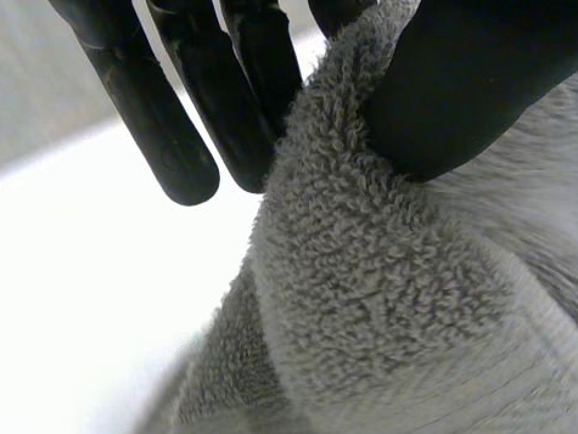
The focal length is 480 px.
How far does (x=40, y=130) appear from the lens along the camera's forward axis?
64.8 centimetres

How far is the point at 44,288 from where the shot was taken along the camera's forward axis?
0.44 meters

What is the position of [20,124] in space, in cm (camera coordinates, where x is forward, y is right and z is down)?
(63.1, -34.7, -12.0)

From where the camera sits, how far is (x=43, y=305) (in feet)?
1.39

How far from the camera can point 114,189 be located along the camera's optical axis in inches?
22.04

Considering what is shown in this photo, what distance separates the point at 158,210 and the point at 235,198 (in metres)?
0.08

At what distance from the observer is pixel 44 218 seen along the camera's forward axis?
54.0cm

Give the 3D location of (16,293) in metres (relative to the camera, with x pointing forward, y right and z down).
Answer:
(0.442, -0.243, 0.068)

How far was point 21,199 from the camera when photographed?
586mm

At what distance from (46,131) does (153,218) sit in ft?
0.89

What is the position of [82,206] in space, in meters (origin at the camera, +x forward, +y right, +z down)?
(0.543, -0.229, -0.013)

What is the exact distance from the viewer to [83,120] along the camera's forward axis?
67.6cm

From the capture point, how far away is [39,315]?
41.5 cm

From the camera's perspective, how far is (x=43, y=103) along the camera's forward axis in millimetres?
638

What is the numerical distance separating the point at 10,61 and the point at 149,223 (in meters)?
0.30
